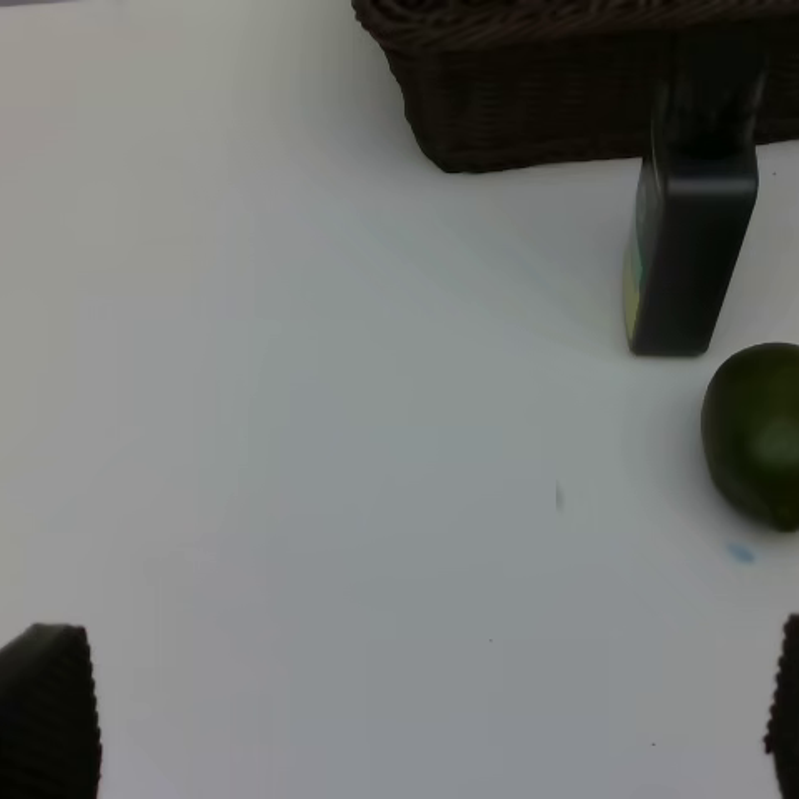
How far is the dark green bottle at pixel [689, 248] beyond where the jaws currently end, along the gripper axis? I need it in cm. It's 27.8 centimetres.
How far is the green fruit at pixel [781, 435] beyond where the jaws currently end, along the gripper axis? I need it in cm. It's 23.2 centimetres.
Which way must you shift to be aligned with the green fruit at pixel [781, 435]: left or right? Looks like right.
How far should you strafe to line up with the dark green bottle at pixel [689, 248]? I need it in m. 0.107 metres right, approximately.
